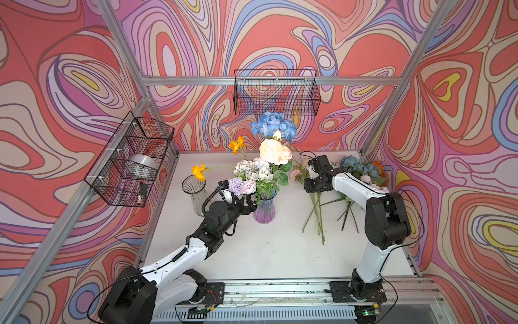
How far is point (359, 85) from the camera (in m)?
0.982
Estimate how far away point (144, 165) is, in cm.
70.8
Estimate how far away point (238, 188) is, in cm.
66.8
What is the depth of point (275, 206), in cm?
96.9
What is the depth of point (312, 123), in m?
1.150
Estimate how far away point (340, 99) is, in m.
1.040
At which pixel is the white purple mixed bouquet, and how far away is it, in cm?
(254, 176), 70.3 cm
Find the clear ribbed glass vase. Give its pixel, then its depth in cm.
(196, 187), 84.6 cm
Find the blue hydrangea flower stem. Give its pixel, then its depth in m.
(269, 122), 0.688 m
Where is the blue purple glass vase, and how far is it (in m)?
(264, 212), 0.882 m
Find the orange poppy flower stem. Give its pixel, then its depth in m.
(237, 145), 0.696 m
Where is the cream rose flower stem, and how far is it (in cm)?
(274, 153), 63.8 cm
